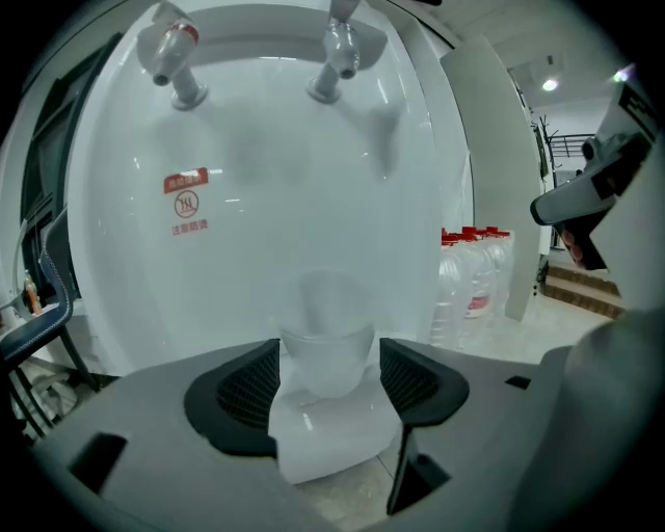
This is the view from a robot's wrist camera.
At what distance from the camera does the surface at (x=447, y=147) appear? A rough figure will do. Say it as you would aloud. seventy-nine centimetres
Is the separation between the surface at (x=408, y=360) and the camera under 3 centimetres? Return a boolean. false
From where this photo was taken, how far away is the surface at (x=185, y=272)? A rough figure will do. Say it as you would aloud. nine centimetres
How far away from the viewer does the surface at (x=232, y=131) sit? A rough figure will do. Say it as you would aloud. eight centimetres
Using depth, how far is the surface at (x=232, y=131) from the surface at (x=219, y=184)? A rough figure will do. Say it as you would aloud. four centimetres
